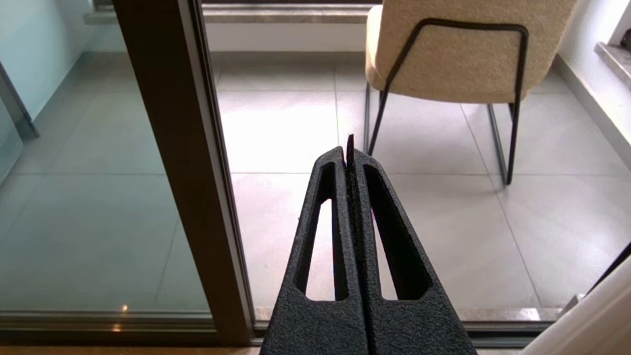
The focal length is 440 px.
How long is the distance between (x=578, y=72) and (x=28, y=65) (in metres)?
2.261

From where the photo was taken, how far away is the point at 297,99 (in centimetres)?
208.1

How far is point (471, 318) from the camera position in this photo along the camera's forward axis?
4.019 ft

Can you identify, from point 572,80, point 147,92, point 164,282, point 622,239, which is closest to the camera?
point 147,92

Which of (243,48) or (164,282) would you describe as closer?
(164,282)

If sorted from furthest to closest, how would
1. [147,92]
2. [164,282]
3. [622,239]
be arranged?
[622,239] > [164,282] > [147,92]

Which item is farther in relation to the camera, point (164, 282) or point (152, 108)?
point (164, 282)

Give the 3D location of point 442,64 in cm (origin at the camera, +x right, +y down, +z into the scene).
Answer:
(38.1, -33.9, 134.3)

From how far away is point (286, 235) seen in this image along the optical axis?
4.907 feet

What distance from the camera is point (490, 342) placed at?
114.2 cm

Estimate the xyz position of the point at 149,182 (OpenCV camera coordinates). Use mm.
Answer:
(-270, 10, 709)

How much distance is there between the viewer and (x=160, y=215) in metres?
0.770

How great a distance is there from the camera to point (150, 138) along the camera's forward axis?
0.633 m

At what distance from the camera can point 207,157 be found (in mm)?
639

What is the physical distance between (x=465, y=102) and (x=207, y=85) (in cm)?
106.8

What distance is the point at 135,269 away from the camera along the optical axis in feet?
2.967

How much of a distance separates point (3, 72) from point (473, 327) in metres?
1.165

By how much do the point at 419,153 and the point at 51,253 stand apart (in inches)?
53.73

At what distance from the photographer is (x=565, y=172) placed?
5.594 feet

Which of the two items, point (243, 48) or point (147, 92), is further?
point (243, 48)

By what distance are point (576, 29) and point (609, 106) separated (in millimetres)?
496

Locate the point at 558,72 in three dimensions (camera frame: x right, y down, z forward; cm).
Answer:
(122.9, -53.2, 224.5)

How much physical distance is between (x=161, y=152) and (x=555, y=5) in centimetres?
106.4
